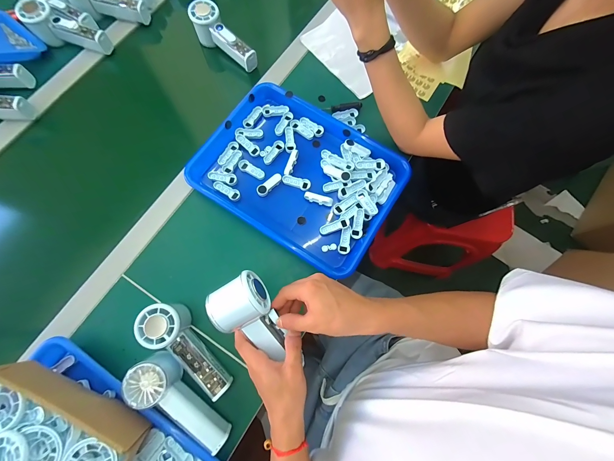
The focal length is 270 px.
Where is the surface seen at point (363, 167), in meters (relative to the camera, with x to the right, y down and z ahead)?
(0.101, -0.113, 0.476)

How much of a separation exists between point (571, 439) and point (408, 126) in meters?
0.400

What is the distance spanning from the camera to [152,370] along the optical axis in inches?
13.71

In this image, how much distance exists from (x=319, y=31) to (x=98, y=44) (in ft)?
1.425

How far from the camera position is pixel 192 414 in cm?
34.7

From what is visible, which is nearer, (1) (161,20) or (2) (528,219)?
(1) (161,20)

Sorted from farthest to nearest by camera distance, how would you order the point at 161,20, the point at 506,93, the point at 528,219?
the point at 528,219 → the point at 161,20 → the point at 506,93

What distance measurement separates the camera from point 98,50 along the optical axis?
0.528 m

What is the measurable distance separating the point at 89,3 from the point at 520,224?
1.734 meters

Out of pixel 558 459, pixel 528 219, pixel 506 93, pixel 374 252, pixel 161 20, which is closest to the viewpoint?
pixel 558 459

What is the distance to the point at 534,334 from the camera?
0.252 metres

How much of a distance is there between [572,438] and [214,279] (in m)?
0.435

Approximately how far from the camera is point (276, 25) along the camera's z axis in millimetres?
1229

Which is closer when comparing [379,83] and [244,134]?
[379,83]

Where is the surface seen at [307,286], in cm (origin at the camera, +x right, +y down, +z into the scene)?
(0.0, 6.5, 30.6)

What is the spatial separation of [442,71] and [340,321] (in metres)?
0.569

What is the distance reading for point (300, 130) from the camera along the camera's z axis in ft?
1.639

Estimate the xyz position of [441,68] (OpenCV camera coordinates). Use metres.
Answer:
(0.284, -0.341, 0.561)

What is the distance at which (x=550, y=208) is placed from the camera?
4.198 ft

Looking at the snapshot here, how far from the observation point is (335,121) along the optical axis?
0.487m

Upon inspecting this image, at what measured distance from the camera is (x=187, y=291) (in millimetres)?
433

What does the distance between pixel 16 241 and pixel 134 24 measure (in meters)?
0.649

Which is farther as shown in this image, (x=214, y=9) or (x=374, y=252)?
(x=374, y=252)
